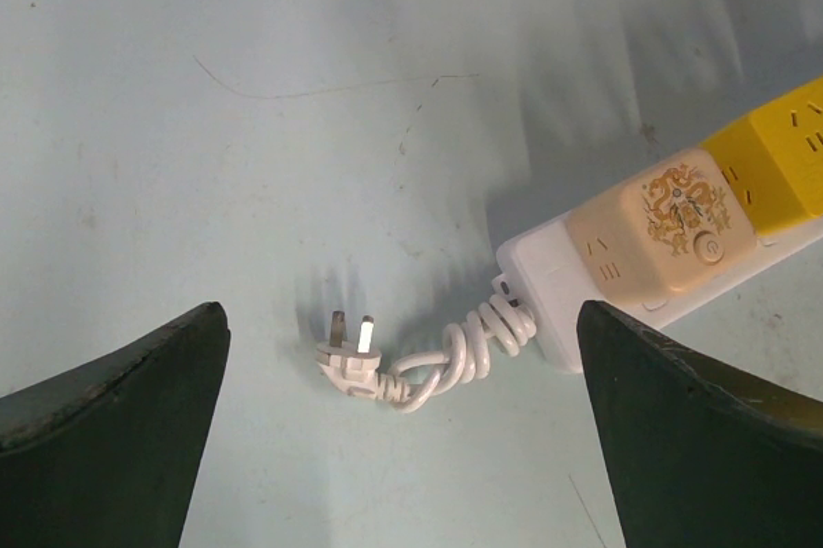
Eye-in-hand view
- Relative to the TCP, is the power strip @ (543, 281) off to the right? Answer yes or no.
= Yes.
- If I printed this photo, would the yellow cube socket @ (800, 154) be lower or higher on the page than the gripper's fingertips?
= Higher.
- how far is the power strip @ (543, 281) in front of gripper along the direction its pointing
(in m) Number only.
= 0.102
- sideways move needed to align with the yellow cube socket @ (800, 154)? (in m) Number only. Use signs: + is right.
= 0.188
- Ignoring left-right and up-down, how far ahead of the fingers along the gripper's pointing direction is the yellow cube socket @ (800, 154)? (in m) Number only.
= 0.129
